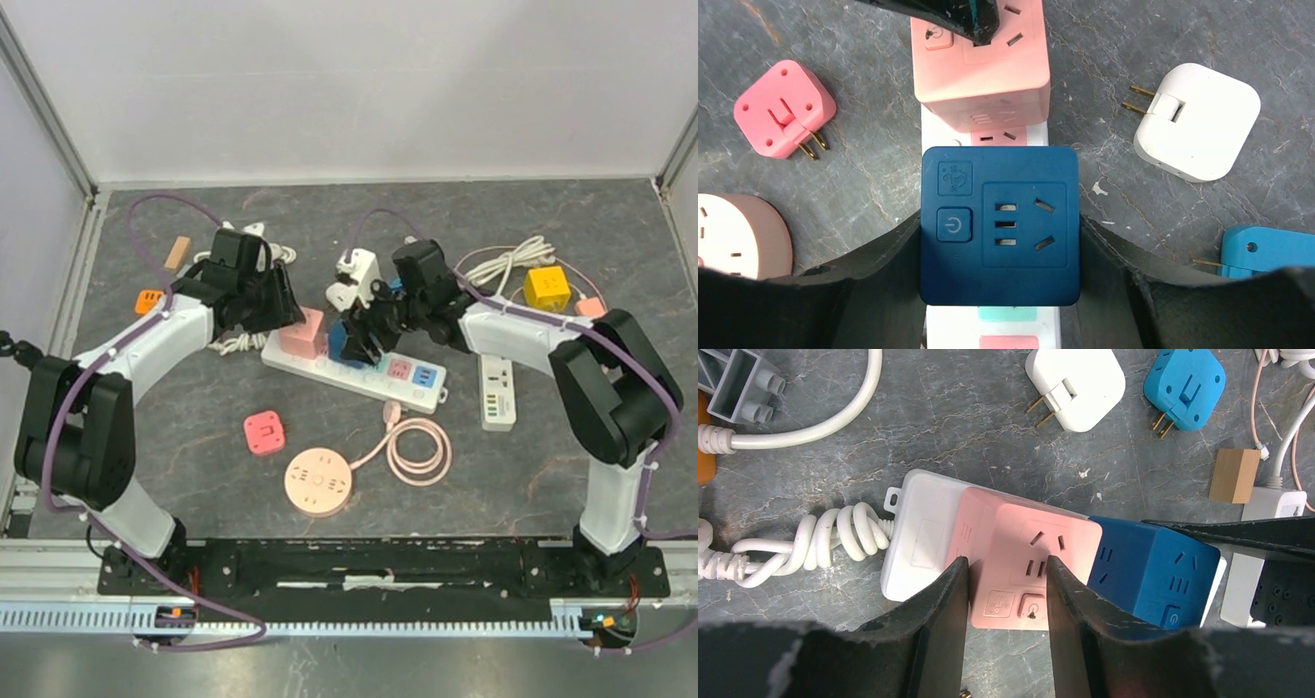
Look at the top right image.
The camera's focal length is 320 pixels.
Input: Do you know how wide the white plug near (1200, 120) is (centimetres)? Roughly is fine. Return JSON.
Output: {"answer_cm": 6}
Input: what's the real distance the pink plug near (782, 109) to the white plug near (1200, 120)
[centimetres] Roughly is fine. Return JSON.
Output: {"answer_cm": 28}
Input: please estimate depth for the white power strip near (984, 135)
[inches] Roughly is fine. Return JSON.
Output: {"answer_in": 7}
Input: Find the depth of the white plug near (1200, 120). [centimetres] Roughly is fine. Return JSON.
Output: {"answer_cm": 19}
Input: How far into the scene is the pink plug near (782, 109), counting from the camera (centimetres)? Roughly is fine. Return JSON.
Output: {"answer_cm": 23}
